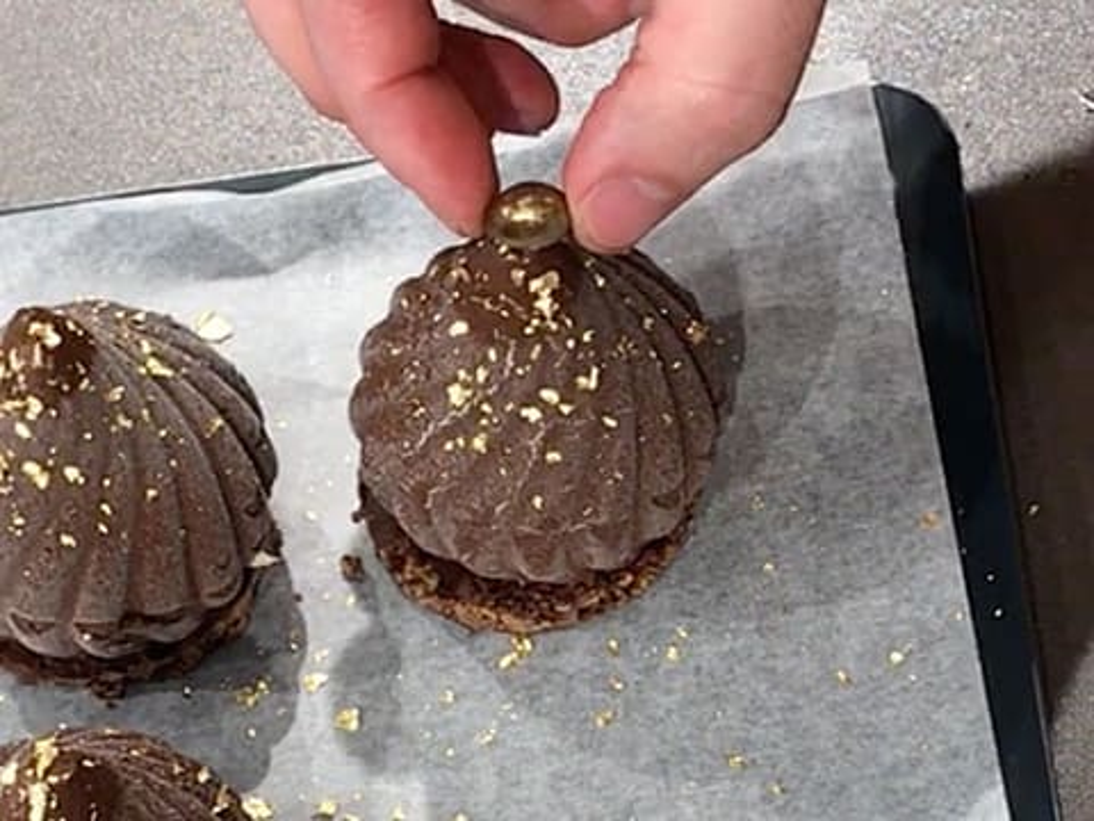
The 3D distance between the chocolate biscuit base located at [507, 594] and the second chocolate dessert located at [534, 423] comes to 4.2 centimeters.
Between pixel [826, 411] and the gold chocolate sphere located at [527, 217], the distance is 9.1 centimeters.
Going straight from pixel [958, 265] to pixel [618, 290] covers 7.8 centimeters.
